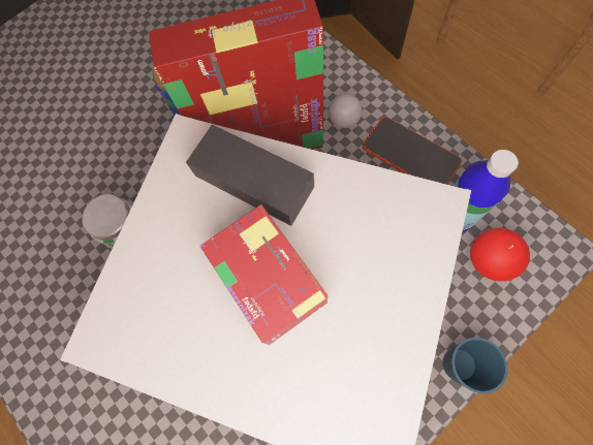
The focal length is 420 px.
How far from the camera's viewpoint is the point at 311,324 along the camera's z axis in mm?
435

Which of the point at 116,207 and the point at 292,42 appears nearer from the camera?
the point at 292,42

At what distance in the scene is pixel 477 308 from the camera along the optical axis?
629 mm

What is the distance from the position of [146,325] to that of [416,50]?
4.645ft

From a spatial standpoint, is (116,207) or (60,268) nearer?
(116,207)

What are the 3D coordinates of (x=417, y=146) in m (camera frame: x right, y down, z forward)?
(0.203, -0.128, 0.708)

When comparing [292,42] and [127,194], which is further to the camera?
[127,194]

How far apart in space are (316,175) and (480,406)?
970 mm

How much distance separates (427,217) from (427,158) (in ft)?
0.877

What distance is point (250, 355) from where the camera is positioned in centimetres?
42.9

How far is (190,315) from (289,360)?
0.377ft

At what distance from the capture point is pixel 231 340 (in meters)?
0.435

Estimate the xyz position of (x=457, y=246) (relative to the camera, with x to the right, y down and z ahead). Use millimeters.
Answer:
(170, 25, 451)

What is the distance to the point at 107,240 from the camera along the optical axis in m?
0.602

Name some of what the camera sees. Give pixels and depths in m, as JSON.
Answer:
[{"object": "box", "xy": [249, 69], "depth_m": 0.500}, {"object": "ball", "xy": [345, 110], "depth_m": 0.687}, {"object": "block", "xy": [251, 173], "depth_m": 0.451}]

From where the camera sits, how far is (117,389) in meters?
0.622

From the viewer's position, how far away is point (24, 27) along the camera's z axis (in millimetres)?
856

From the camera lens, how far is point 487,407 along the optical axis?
1139 mm
